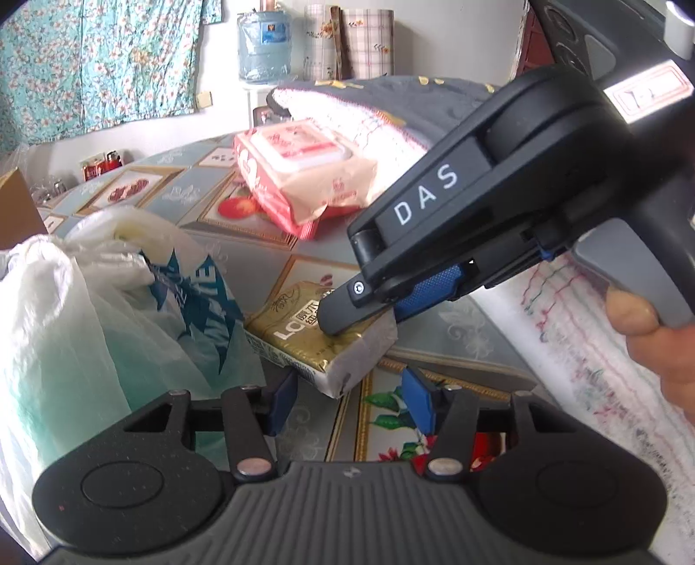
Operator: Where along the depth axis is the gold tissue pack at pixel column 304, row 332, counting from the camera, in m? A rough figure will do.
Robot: approx. 0.17 meters
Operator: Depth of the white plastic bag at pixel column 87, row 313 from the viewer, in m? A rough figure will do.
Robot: approx. 0.10 meters
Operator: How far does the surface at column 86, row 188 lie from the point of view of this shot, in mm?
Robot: approx. 372 millimeters
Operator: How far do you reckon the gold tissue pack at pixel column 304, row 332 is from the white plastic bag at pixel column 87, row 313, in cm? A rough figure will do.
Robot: approx. 11 centimeters
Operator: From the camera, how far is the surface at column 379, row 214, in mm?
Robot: approx. 88 millimeters
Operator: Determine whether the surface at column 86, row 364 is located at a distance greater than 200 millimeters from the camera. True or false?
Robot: false
